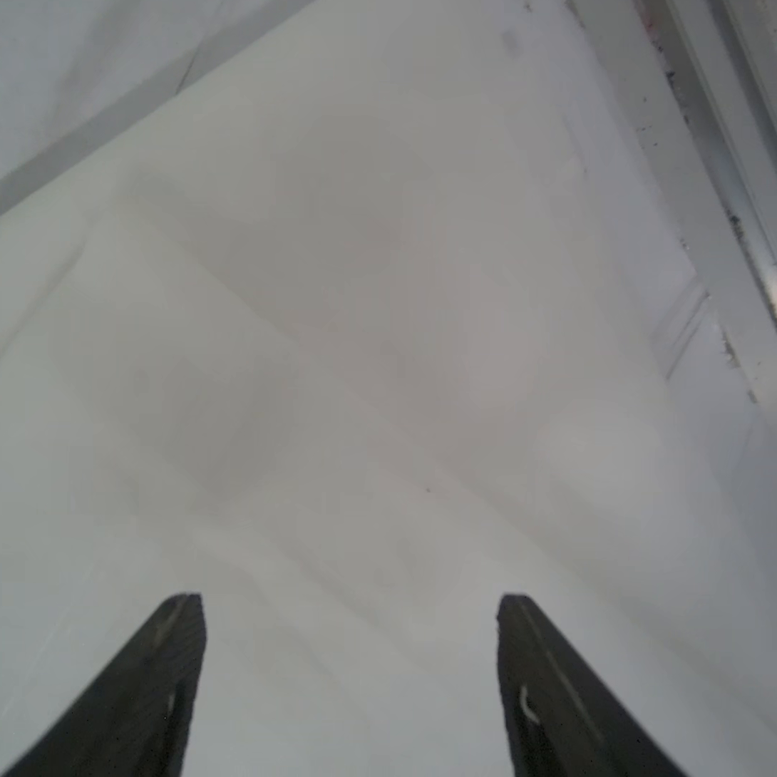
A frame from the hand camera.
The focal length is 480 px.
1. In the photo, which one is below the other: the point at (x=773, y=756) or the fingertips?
In the photo, the point at (x=773, y=756) is below the fingertips.
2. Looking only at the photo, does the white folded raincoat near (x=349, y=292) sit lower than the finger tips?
No.
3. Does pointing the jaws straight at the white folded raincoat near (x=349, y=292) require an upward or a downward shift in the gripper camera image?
Up, in the image.
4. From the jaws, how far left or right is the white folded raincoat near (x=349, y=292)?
I'd say 0.2 centimeters to the left.
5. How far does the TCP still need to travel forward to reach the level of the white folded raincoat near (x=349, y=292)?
Around 6.9 centimeters forward.
